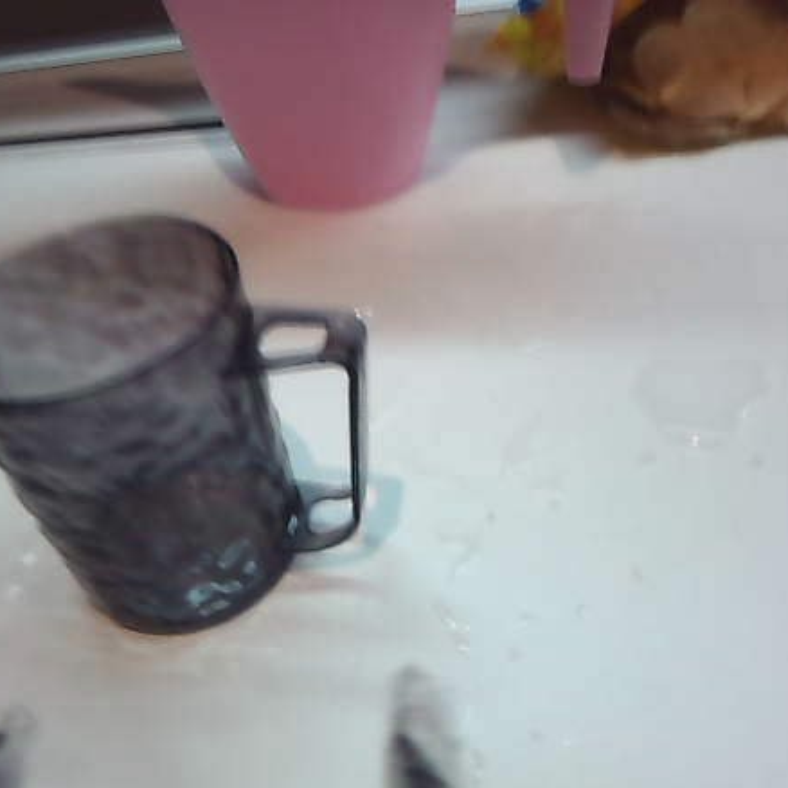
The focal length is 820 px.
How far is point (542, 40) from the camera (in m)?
0.377
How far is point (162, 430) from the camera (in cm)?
18.5
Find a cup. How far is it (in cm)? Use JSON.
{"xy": [110, 463], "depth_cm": 18.6}
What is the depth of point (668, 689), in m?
0.202
